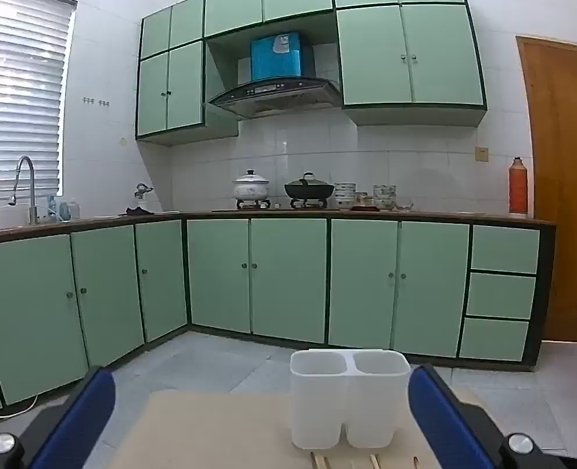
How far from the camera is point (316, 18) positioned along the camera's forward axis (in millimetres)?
1915

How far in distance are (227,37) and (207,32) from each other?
15.2 cm

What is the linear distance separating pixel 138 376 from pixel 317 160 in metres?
1.774

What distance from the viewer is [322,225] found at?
187.8cm

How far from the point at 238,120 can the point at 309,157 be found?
2.113ft

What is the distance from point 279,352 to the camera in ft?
6.405

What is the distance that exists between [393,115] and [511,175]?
780 mm

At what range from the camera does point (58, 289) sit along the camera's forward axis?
1.322 metres

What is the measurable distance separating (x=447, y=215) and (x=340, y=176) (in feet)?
2.984

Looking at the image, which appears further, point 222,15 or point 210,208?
point 210,208

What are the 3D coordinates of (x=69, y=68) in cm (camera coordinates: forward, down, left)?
(185.0, -114.5, 140.5)

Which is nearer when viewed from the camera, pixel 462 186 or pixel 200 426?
pixel 200 426

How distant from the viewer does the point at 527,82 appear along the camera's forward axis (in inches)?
71.27

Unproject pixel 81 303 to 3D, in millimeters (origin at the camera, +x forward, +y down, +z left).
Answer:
(1433, 302, 956)

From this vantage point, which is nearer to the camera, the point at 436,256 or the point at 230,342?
the point at 436,256

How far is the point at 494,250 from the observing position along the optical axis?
153.9 centimetres

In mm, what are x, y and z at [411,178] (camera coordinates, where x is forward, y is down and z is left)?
(2201, -373, -792)

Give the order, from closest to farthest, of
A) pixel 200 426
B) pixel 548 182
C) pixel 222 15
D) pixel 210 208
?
pixel 200 426 < pixel 548 182 < pixel 222 15 < pixel 210 208

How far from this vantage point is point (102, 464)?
0.890 m

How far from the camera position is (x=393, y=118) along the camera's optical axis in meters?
2.036

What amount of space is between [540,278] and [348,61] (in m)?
1.524

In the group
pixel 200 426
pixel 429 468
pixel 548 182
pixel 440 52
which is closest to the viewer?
pixel 429 468

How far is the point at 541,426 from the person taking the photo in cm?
102.4
